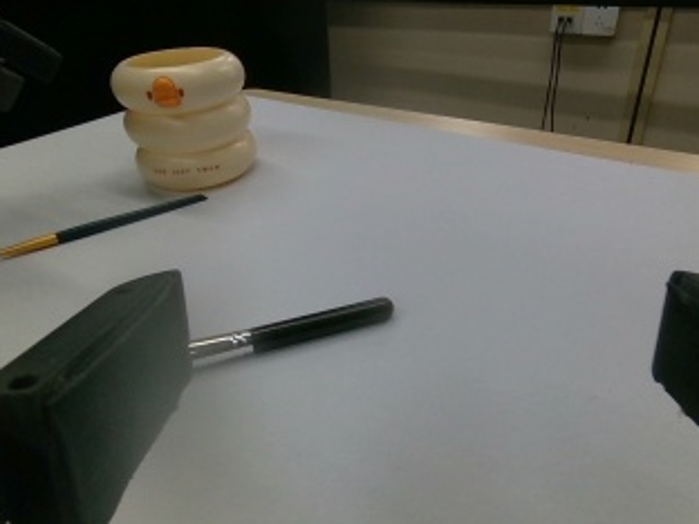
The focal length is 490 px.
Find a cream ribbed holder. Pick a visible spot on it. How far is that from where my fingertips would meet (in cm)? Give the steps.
Where the fingertips would meet: at (416, 291), depth ≈ 11.2 cm
Cream ribbed holder: at (178, 83), depth ≈ 35.0 cm
Forward = object depth - fingertip depth = 35.0 - 11.2 = 23.8 cm
Right of the fingertips ≈ -15.3 cm
Down from the fingertips ≈ -13.3 cm
Straight-line distance = √(forward² + right² + down²) = √(23.8² + (-15.3)² + (-13.3)²) = 31.3 cm
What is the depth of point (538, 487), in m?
0.174
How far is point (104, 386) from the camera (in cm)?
6.5
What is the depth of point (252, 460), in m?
0.189
